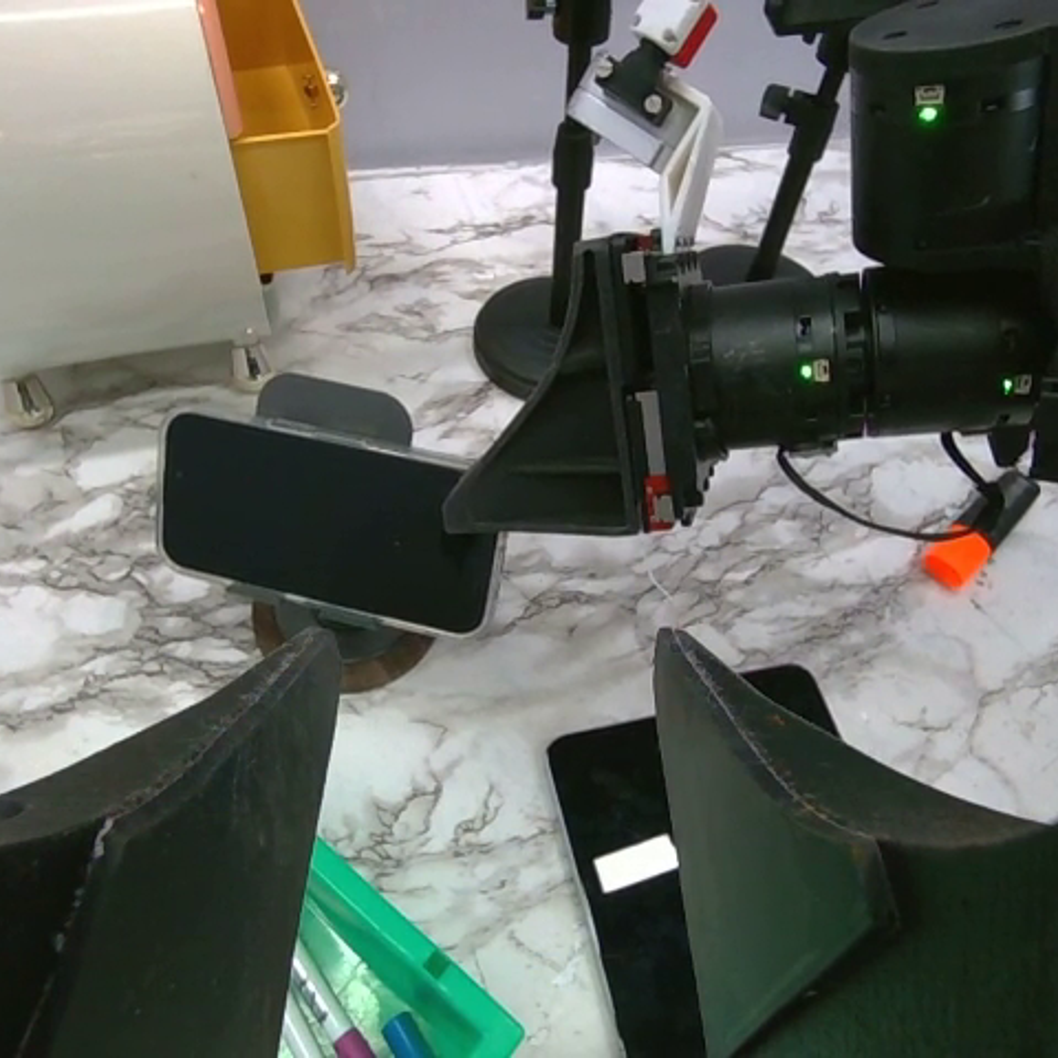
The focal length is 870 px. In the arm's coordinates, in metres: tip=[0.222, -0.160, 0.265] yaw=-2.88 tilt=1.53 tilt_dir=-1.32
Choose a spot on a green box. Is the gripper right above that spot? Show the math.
Green box: at (369, 931)
Going straight down, the gripper lands at: (463, 963)
Offset right in the image ≈ -0.034 m
Offset up in the image ≈ -0.003 m
Image right, in the arm's axes = (cos(yaw), sin(yaw)) = (cos(-2.88), sin(-2.88)) = (-0.966, -0.259)
Image up, in the arm's axes = (-sin(yaw), cos(yaw)) = (0.259, -0.966)
Move = offset right * image right + offset up * image up = -0.034 * (-0.966, -0.259) + (-0.003) * (0.259, -0.966) = (0.032, 0.012) m
New position = tip + move = (0.222, -0.160) + (0.032, 0.012) = (0.254, -0.148) m
Distance to move = sqrt(0.032^2 + 0.012^2) = 0.034 m
Lined up (within 0.02 m)? 0.034 >= 0.02, so no
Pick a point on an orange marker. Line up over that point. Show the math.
Orange marker: at (953, 563)
Going straight down, the gripper lands at: (463, 963)
Offset right in the image ≈ 0.261 m
Offset up in the image ≈ 0.202 m
Image right, in the arm's axes = (cos(yaw), sin(yaw)) = (cos(-2.88), sin(-2.88)) = (-0.966, -0.259)
Image up, in the arm's axes = (-sin(yaw), cos(yaw)) = (0.259, -0.966)
Move = offset right * image right + offset up * image up = 0.261 * (-0.966, -0.259) + 0.202 * (0.259, -0.966) = (-0.200, -0.263) m
New position = tip + move = (0.222, -0.160) + (-0.200, -0.263) = (0.022, -0.423) m
Distance to move = sqrt((-0.200)^2 + (-0.263)^2) = 0.330 m
Already lined up (within 0.02 m)? 0.330 >= 0.02, so no
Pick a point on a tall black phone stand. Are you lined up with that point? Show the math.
Tall black phone stand: at (380, 651)
Going straight down, the gripper lands at: (463, 963)
Offset right in the image ≈ -0.046 m
Offset up in the image ≈ 0.137 m
Image right, in the arm's axes = (cos(yaw), sin(yaw)) = (cos(-2.88), sin(-2.88)) = (-0.966, -0.259)
Image up, in the arm's axes = (-sin(yaw), cos(yaw)) = (0.259, -0.966)
Move = offset right * image right + offset up * image up = -0.046 * (-0.966, -0.259) + 0.137 * (0.259, -0.966) = (0.080, -0.120) m
New position = tip + move = (0.222, -0.160) + (0.080, -0.120) = (0.302, -0.280) m
Distance to move = sqrt(0.080^2 + (-0.120)^2) = 0.144 m
Lined up (within 0.02 m)? 0.144 >= 0.02, so no
